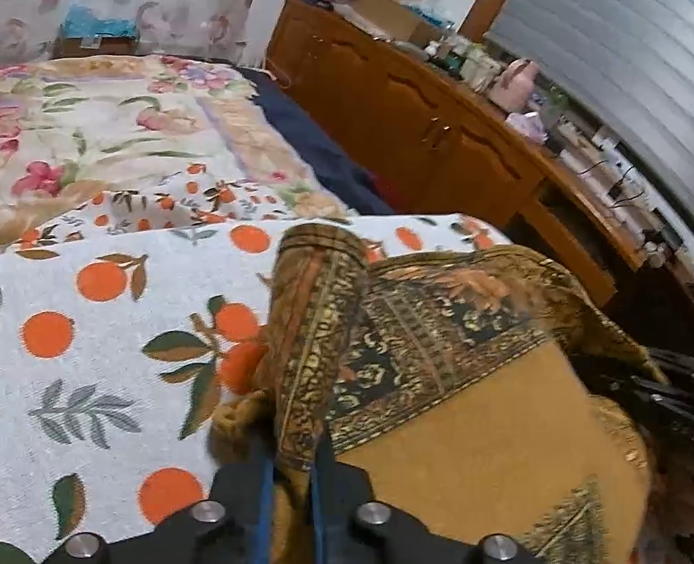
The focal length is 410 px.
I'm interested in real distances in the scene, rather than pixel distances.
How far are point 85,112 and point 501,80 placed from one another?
51.85 inches

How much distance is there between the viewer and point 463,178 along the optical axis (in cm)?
123.8

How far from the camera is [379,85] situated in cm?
137.8

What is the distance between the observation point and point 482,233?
1.070ft

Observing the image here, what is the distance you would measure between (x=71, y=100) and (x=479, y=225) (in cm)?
82.1

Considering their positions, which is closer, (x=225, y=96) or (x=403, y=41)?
(x=225, y=96)

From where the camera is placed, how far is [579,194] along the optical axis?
103.6cm

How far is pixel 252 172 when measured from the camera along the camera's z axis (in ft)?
2.347

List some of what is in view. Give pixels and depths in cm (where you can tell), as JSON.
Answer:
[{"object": "wooden sideboard", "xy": [436, 115], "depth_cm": 125.7}, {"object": "mustard-brown patterned cloth", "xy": [476, 420]}]

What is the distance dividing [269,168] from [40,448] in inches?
28.12

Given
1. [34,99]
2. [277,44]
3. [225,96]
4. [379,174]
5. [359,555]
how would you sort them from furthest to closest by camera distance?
[277,44] → [379,174] → [225,96] → [34,99] → [359,555]

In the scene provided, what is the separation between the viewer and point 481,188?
3.952ft

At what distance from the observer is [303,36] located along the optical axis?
158.0 cm

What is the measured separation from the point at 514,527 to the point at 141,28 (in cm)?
184.0

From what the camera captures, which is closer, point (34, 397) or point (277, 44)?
point (34, 397)

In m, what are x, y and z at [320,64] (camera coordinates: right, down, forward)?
(-0.080, -0.915, 1.544)

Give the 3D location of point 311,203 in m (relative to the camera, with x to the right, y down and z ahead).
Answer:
(-0.060, -0.138, 0.711)

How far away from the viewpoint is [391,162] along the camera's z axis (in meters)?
1.418
